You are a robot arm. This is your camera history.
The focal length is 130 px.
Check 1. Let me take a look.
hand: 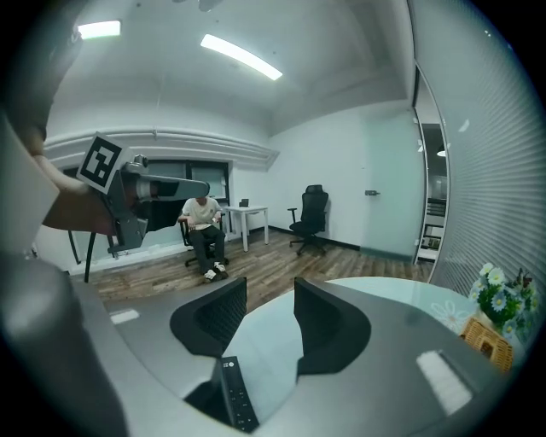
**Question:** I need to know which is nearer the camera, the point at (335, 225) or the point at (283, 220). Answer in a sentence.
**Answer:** Between the point at (283, 220) and the point at (335, 225), the nearer to the camera turns out to be the point at (335, 225).

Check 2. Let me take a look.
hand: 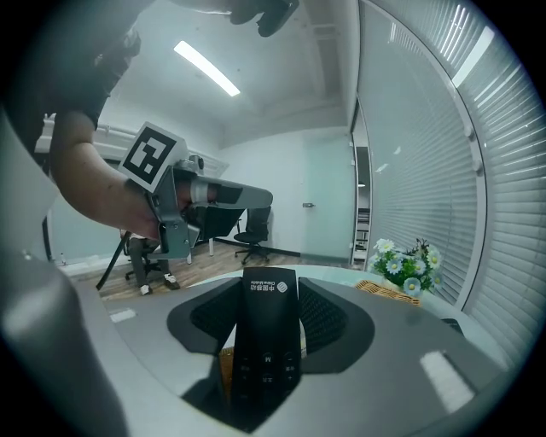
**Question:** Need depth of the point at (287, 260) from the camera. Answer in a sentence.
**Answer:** The point at (287, 260) appears at a camera distance of 221 centimetres.

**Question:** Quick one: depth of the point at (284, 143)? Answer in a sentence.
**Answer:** The point at (284, 143) sits 243 centimetres from the camera.

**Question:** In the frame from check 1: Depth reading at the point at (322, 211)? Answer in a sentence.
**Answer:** The point at (322, 211) lies at roughly 221 centimetres from the camera.

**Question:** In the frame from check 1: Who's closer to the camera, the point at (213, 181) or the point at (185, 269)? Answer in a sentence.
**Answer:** The point at (213, 181) and the point at (185, 269) differ in depth, and the closer of them is the point at (185, 269).

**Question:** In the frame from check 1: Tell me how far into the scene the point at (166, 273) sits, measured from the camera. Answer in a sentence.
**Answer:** In camera coordinates, the point at (166, 273) has a depth of 145 centimetres.

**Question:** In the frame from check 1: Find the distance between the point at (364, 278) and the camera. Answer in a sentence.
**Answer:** The point at (364, 278) sits 37 centimetres from the camera.

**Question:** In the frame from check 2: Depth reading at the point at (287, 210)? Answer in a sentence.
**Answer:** The distance from the camera to the point at (287, 210) is 250 centimetres.

